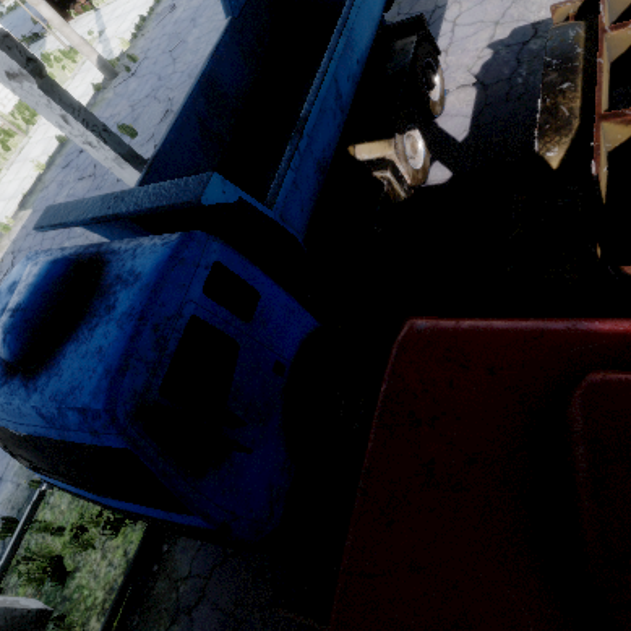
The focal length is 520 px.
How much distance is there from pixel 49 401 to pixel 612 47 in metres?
7.09

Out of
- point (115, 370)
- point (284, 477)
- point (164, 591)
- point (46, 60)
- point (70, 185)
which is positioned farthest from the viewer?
point (46, 60)

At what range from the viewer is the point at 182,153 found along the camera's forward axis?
303 inches

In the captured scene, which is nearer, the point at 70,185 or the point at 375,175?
the point at 375,175

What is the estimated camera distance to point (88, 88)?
2084 centimetres

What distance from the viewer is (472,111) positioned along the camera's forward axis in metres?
8.63

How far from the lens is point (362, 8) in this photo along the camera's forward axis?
22.7ft

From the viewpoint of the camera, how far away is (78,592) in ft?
27.8

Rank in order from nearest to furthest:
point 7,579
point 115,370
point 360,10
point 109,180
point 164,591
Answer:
point 115,370 → point 360,10 → point 164,591 → point 7,579 → point 109,180

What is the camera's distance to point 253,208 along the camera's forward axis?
516 centimetres

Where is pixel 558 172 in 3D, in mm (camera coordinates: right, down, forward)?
(2851, -1674, 5682)

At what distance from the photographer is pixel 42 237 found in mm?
15809

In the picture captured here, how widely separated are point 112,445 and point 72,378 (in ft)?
2.07

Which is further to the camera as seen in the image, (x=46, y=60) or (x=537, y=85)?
(x=46, y=60)

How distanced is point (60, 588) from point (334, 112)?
817 centimetres

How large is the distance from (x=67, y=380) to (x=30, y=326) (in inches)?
25.7

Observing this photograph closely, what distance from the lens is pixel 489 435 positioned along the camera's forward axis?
2.28 metres

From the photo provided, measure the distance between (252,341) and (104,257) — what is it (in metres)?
1.58

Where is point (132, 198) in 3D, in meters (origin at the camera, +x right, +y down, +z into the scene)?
(-1.79, -1.18, 5.28)

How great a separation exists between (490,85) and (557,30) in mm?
2307

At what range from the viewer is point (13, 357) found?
472 cm

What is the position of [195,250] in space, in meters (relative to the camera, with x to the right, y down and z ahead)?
(-1.00, -0.58, 4.54)

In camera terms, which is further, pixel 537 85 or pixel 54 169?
pixel 54 169
